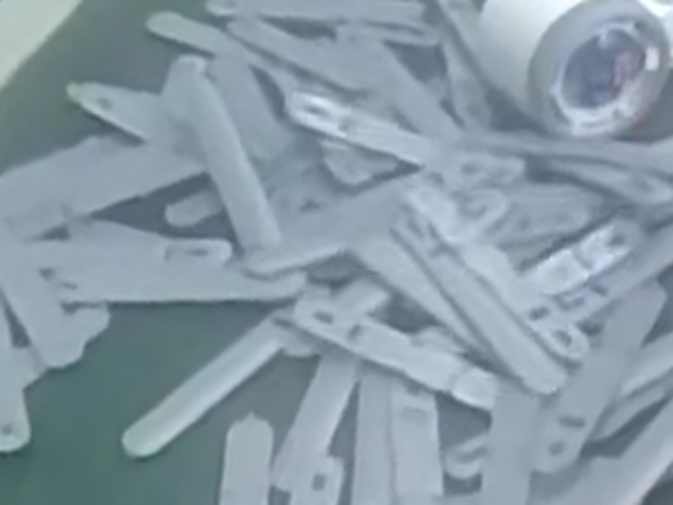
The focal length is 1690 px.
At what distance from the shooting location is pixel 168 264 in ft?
2.032

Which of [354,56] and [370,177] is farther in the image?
[354,56]

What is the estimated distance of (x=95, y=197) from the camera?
65.2cm

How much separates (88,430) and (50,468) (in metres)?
0.020

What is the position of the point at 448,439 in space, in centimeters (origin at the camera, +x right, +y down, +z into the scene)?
(3.5, 5.9, 53.4)

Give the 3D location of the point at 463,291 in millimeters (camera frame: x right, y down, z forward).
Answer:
(43, 13, 576)

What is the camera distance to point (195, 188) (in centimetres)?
64.4

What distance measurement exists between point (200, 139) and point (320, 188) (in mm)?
59

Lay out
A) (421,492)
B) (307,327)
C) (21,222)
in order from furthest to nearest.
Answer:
(21,222) → (307,327) → (421,492)

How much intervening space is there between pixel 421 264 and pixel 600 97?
10.9 centimetres

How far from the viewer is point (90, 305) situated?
608 mm

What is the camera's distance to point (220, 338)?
1.921ft

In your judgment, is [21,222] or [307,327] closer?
[307,327]

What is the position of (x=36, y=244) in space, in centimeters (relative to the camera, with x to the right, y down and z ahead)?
(-11.1, -0.3, 63.8)

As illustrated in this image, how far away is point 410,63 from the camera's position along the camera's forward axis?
69.9 cm

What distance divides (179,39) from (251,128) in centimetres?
9.3

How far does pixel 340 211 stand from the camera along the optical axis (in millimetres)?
615

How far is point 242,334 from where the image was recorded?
585 millimetres

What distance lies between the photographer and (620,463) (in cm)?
51.4

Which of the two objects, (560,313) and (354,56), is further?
(354,56)

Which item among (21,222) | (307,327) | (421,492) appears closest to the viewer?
(421,492)

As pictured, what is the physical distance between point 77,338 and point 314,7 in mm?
212

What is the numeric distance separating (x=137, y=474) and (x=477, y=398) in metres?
0.112
